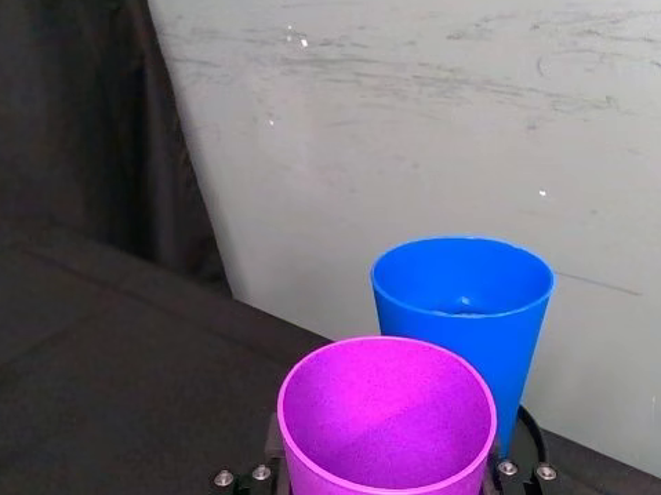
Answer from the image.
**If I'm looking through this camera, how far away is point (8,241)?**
~27.1in

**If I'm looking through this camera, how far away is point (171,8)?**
~33.1in

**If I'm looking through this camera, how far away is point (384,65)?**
~24.7in

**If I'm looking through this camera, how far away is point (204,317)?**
~19.6in

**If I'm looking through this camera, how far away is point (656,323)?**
~21.3in

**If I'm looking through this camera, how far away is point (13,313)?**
~21.1in

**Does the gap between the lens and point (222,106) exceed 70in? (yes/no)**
no

